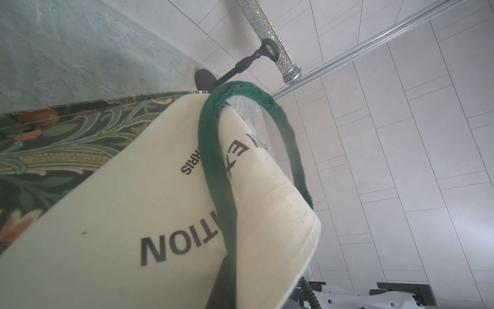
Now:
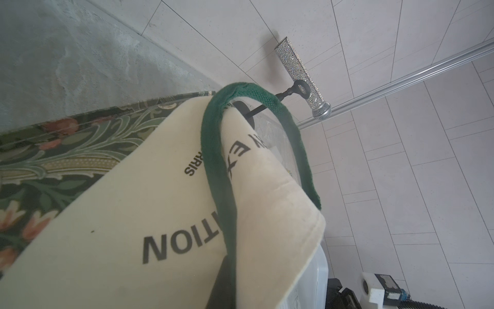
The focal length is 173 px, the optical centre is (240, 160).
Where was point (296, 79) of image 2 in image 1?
[263, 39]
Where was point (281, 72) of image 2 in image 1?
[247, 31]
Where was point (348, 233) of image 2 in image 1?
[322, 198]
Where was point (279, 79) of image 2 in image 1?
[246, 40]
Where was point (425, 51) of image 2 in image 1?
[390, 9]
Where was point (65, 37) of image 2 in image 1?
out of view
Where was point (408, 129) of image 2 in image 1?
[373, 93]
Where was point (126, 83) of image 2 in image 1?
[39, 38]
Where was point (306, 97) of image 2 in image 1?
[276, 60]
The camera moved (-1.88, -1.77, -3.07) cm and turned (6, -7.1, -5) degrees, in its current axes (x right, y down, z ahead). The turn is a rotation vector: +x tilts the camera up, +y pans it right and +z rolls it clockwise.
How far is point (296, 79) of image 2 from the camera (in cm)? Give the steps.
In image 1: (263, 39)
Lens distortion: small, but non-square pixels can throw off triangulation
Depth ≈ 44.1 cm
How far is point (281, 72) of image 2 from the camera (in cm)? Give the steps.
In image 1: (247, 31)
Lens distortion: small, but non-square pixels can throw off triangulation
Depth ≈ 54.3 cm
